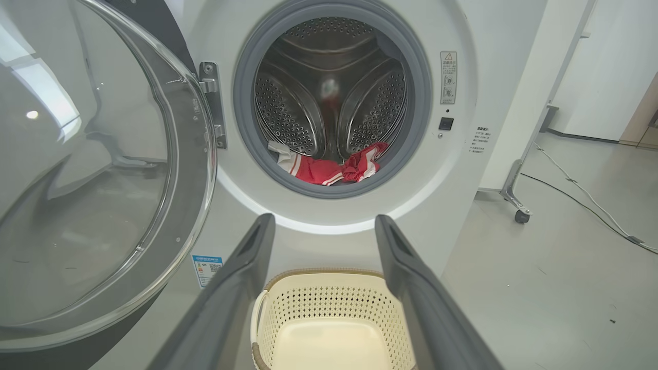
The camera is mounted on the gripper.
**What's the distance to the drum @ [329, 103] from the camera position?
[1] 22 cm [2] 75 cm [3] 41 cm**
2

**Give me the range from the camera to point [354, 42].
[1] 66 cm [2] 301 cm [3] 141 cm [4] 31 cm**
1

**Say the depth of point [458, 178].
[1] 47 cm [2] 28 cm**
1

**Can you tell how far point [451, 197] is from the camera?
[1] 49 cm [2] 23 cm**
1

**hey which is further back, point [331, 306] or point [483, 86]
[1] point [331, 306] [2] point [483, 86]**
1

